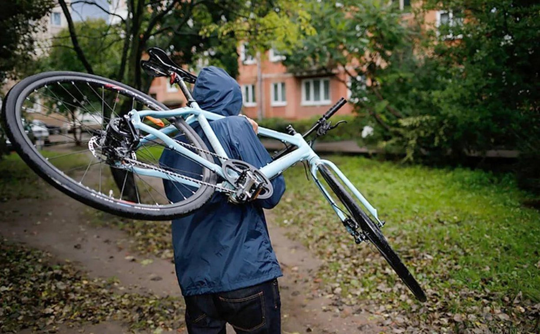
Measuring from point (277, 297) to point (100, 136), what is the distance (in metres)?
1.33

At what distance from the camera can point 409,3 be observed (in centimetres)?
1455

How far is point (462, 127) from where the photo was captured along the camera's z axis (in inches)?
513

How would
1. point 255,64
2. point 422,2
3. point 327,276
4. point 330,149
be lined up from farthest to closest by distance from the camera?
point 255,64
point 330,149
point 422,2
point 327,276

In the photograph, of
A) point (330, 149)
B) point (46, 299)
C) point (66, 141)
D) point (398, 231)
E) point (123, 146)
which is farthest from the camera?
point (330, 149)

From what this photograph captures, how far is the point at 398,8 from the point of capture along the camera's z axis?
49.3 ft

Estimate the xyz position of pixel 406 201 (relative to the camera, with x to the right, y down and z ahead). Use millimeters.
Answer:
(2892, 735, 10500)

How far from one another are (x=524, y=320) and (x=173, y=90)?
38.2 meters

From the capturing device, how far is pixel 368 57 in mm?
15711

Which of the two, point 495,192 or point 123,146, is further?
point 495,192

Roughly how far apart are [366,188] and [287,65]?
288 inches

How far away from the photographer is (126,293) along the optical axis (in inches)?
254

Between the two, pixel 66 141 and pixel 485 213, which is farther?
pixel 485 213

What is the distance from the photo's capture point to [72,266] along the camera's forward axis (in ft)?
24.0

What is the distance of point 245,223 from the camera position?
2.79 m

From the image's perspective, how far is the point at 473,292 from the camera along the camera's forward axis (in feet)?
18.6

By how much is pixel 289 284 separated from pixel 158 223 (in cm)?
420

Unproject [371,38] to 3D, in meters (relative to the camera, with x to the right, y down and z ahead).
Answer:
(3.08, -3.90, 15.01)

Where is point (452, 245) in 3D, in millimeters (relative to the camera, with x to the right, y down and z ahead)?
(2685, 1158, 7277)

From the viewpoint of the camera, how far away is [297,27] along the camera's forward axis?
12000mm

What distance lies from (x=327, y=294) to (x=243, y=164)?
4.13 meters

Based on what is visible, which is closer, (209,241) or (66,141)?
(209,241)

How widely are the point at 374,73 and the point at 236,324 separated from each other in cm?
1405
